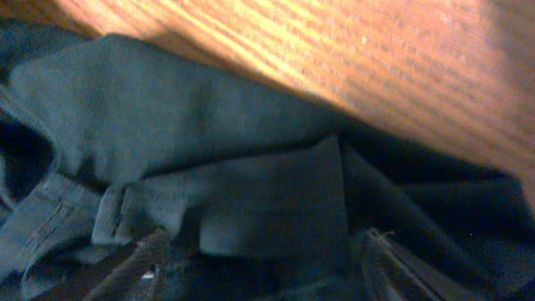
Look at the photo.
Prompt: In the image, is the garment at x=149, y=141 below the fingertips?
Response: No.

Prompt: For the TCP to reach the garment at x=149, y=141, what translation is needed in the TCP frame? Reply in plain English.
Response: 2.2 in left, 0.8 in up and 1.9 in forward from the fingertips.

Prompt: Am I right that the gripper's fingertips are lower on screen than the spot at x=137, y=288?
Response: No.

